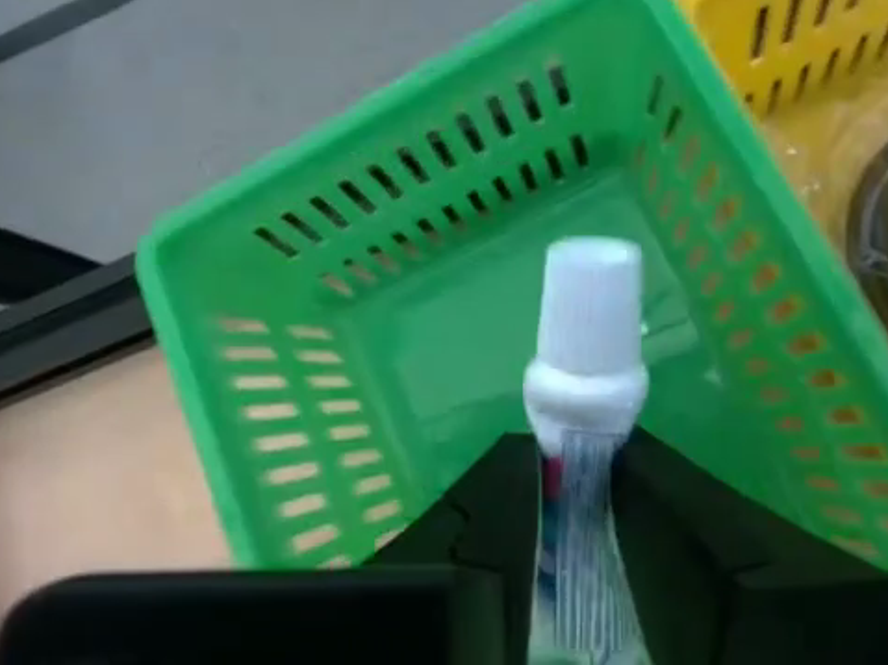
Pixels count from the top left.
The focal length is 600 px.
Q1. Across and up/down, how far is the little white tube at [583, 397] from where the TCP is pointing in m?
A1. It needs 0.001 m right and 0.016 m up.

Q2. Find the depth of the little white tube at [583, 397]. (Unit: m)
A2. Close to 0.091 m.

